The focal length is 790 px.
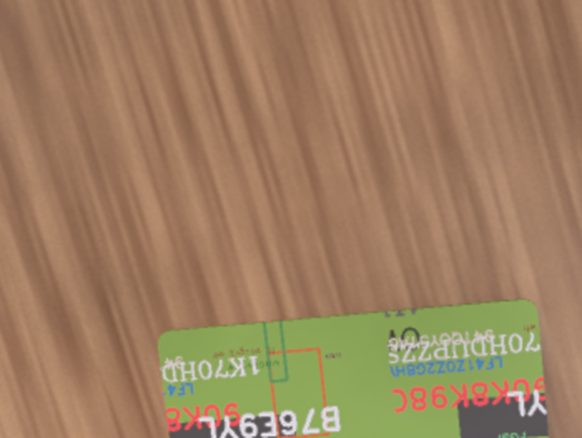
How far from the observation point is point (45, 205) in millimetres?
183

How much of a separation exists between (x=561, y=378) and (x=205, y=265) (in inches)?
3.31

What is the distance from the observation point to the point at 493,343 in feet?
0.577

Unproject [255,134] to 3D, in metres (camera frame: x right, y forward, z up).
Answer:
(-0.008, 0.175, 0.019)

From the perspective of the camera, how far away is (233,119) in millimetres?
175

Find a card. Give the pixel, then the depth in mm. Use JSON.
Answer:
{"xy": [361, 427], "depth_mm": 183}

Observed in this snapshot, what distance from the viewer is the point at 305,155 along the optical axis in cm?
17.4

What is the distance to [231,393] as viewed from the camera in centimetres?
18.5

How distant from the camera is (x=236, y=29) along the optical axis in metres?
0.171

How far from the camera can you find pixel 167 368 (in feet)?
0.610

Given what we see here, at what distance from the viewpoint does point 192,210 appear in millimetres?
180

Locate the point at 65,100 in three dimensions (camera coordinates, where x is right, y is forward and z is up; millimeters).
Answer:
(-50, 179, 27)
